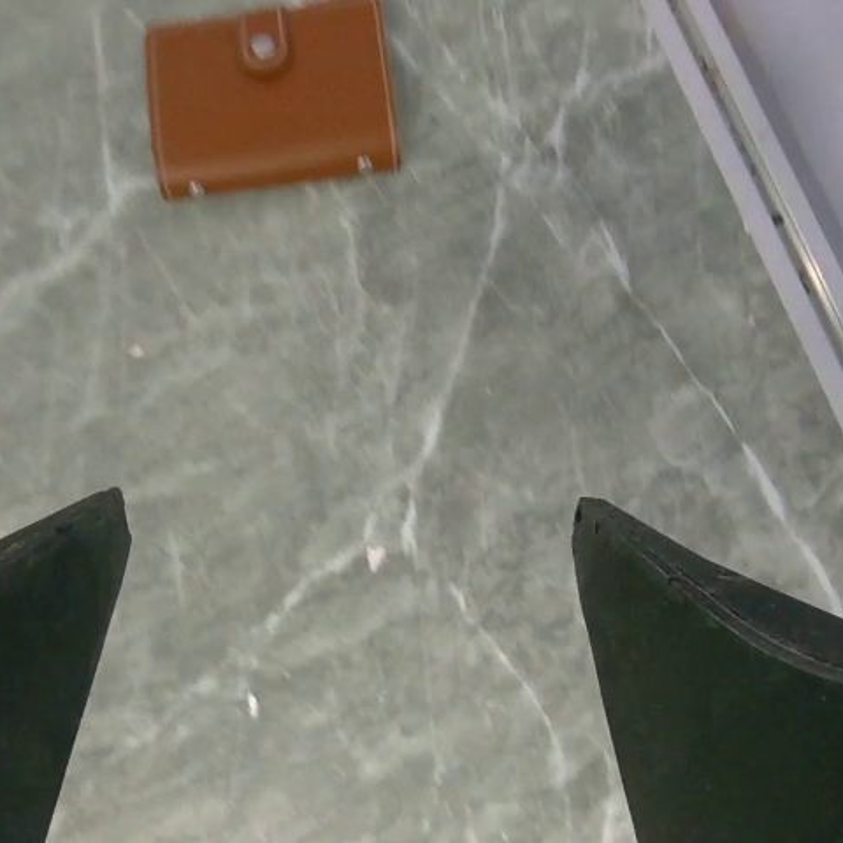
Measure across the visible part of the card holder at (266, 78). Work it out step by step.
Physical span ≈ 10.4 cm
Opposite edges: (149, 113), (391, 81)
Span in pixels = √((391 − 149)² + (113 − 81)²) = 244 px
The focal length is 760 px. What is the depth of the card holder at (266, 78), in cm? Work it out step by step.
Distance = focal length × physical span ÷ span in pixels = 760 × 10.4 ÷ 244 = 32.4 cm
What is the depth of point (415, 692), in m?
0.297
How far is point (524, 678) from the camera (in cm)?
29.6
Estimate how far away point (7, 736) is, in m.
0.102
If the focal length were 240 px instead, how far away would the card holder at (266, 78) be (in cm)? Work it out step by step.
Distance = focal length × physical span ÷ span in pixels = 240 × 10.4 ÷ 244 = 10.2 cm
